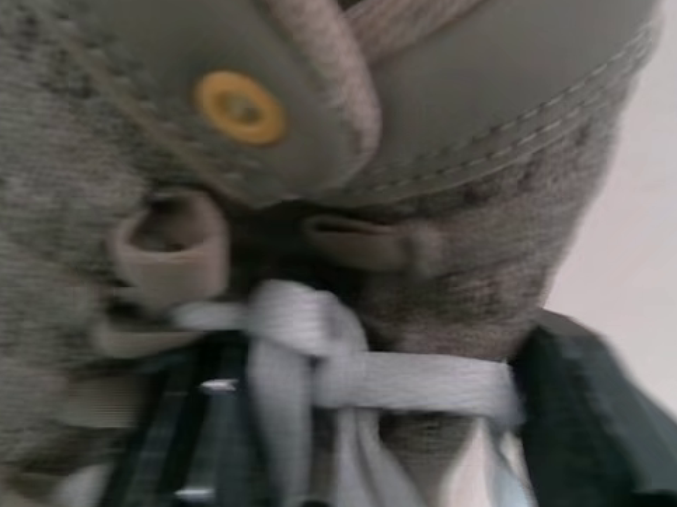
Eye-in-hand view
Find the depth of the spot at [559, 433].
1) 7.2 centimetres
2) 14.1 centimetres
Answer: 1
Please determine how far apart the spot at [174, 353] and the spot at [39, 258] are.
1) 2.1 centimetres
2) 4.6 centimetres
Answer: 1
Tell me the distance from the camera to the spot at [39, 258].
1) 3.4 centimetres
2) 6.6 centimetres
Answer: 2
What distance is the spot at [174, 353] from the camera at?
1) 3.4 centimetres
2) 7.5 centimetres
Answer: 2
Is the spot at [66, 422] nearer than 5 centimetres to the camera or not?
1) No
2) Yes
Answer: 1
